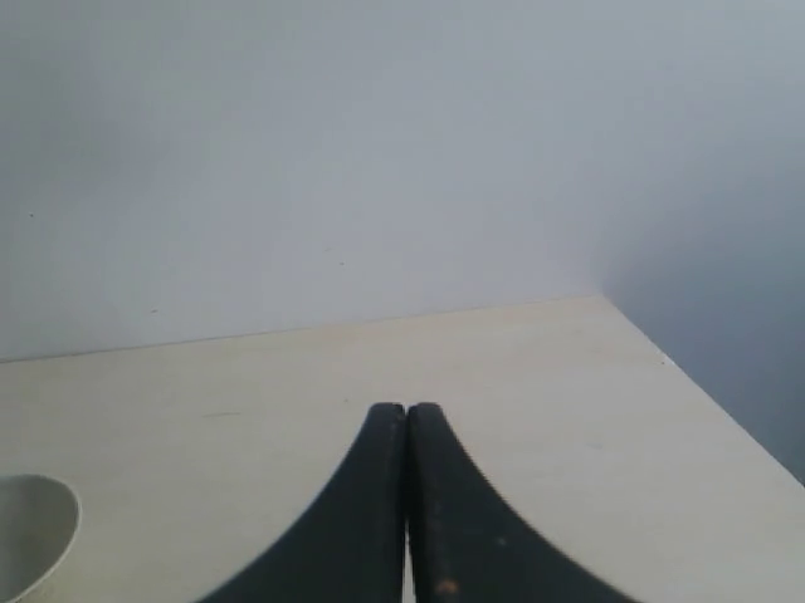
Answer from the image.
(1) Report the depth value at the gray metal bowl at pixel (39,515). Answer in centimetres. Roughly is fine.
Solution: 45 cm
